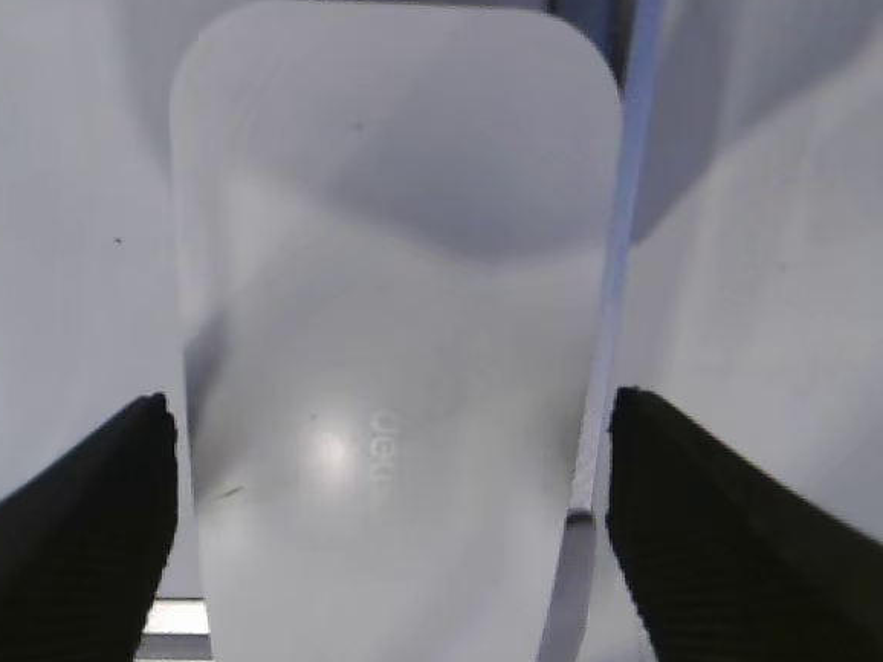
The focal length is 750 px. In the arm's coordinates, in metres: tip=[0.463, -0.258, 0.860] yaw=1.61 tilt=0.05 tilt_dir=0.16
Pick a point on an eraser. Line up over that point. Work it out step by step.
Eraser: at (394, 326)
Going straight down, the gripper lands at: (390, 439)
Offset right in the picture ≈ 0.000 m
Offset up in the picture ≈ 0.023 m
Picture right, in the arm's axes = (cos(yaw), sin(yaw)) = (cos(1.61), sin(1.61)) = (-0.039, 0.999)
Picture up, in the arm's axes = (-sin(yaw), cos(yaw)) = (-0.999, -0.039)
Move = offset right · picture right + offset up · picture up = 0.000 · (-0.039, 0.999) + 0.023 · (-0.999, -0.039) = (-0.023, -0.001) m
Goal = tip + move = (0.463, -0.258) + (-0.023, -0.001) = (0.440, -0.259) m
Length of the move = √((-0.023)² + (-0.001)²) = 0.023 m
Lined up before moving (within 0.02 m)? 0.023 ≥ 0.02, so no
